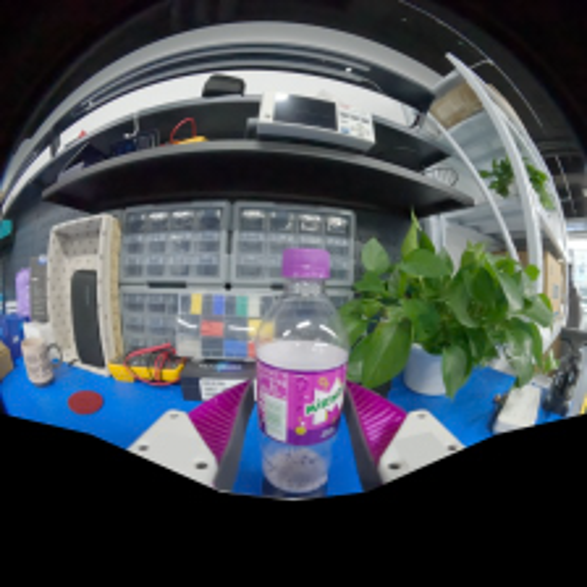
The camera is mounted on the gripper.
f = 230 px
Between point (399,210) and point (289,258), the one lying at greater depth is point (399,210).
Point (313,386) and point (158,339) differ in depth, and the closer of them is point (313,386).
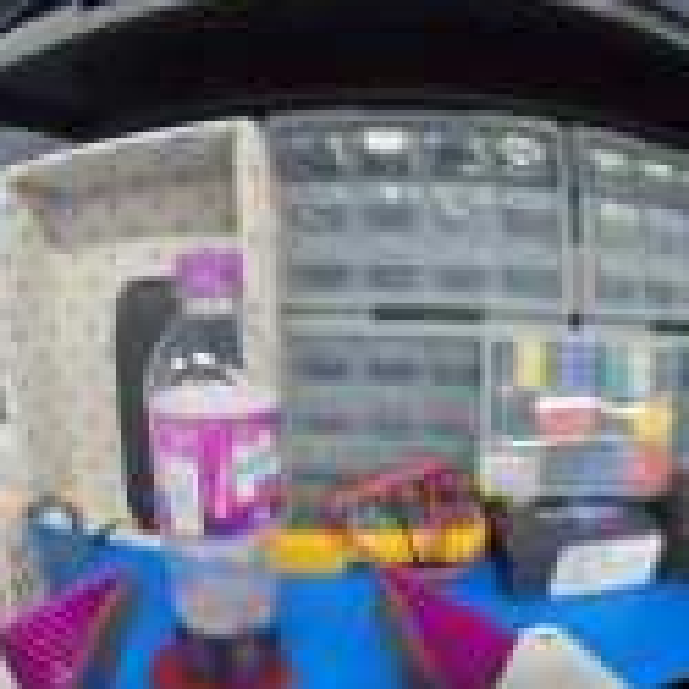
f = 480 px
Between point (96,427) and point (30,553), the one lying at greater depth is point (96,427).
Point (603,603) and point (460,350) differ in depth, and the closer of them is point (603,603).
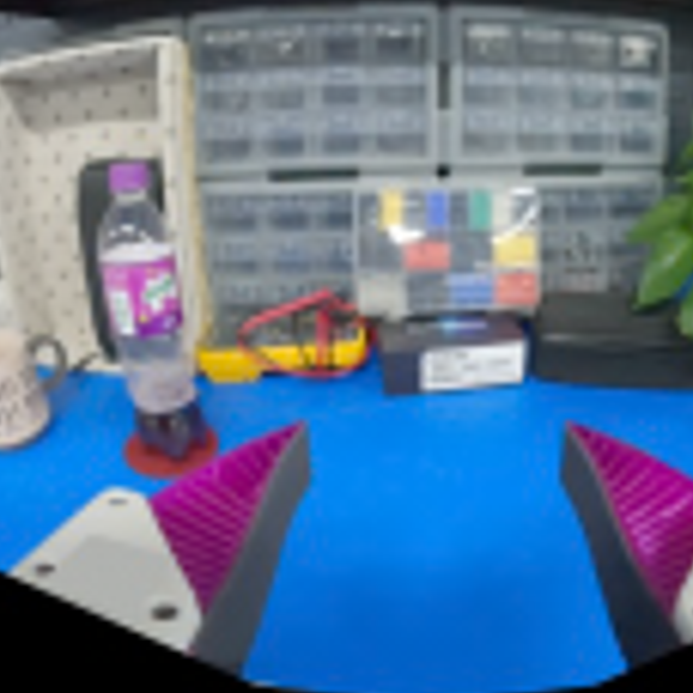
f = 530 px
Between point (513,513) and point (379,653), the one lying at greater depth is point (513,513).
Point (167,349) and point (568,562) differ in depth, and the closer of them is point (568,562).
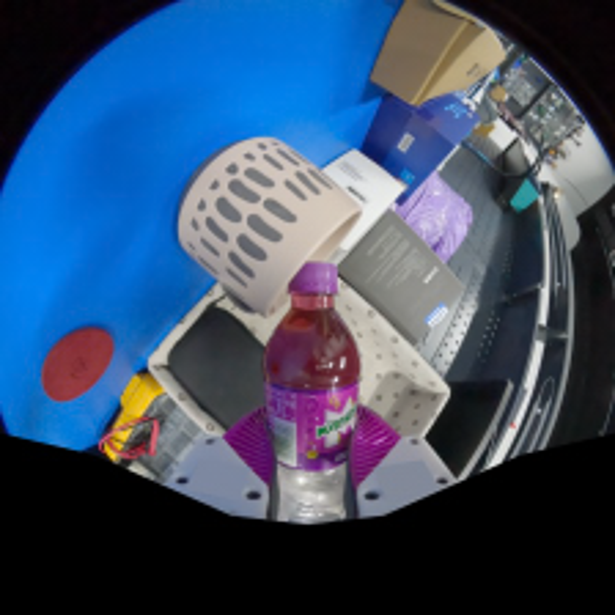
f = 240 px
Between point (193,226) and point (201,481), the one lying at greater depth is point (193,226).
Point (264,141) and point (185,300) differ in depth, and the closer of them is point (264,141).
